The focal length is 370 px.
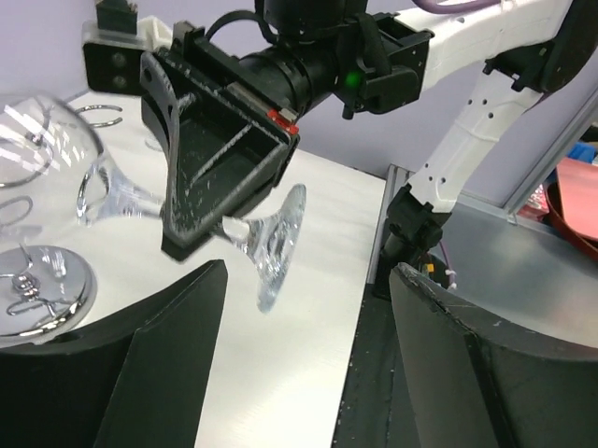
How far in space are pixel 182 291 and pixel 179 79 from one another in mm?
149

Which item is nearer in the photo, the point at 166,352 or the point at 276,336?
the point at 166,352

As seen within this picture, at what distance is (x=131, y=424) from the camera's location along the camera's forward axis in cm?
7.4

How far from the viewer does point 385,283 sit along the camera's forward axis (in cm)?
60.1

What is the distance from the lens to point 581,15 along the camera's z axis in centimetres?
35.3

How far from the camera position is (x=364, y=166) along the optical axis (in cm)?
90.8

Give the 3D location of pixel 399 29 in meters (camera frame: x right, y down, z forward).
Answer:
(0.080, -0.164, 0.304)

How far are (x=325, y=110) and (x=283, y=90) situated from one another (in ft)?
2.088

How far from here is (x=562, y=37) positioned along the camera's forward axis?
369 mm

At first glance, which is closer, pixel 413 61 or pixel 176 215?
pixel 176 215

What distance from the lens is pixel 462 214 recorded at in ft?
2.638

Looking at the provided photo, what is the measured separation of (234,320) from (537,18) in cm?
48.5

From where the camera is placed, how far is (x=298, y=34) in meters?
0.244

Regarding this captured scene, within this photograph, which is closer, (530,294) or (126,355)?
(126,355)

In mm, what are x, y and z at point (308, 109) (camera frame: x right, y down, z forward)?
(4, -86, 271)

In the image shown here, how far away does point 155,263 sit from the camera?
53.6 centimetres

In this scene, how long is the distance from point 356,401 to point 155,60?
1.413 ft
